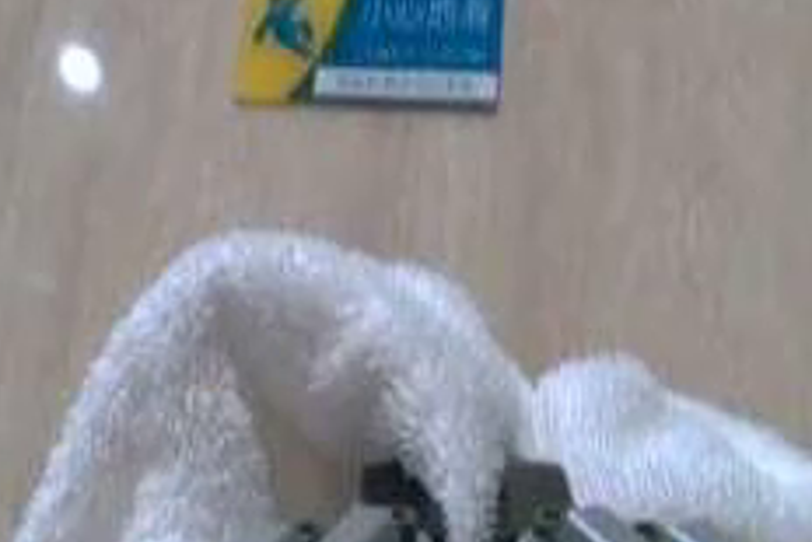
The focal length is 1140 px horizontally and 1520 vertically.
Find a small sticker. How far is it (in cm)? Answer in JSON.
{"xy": [348, 26], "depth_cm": 47.8}
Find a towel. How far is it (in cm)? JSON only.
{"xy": [278, 365], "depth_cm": 21.4}
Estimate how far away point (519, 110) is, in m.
0.456
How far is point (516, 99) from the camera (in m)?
0.457
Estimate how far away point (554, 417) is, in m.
0.222
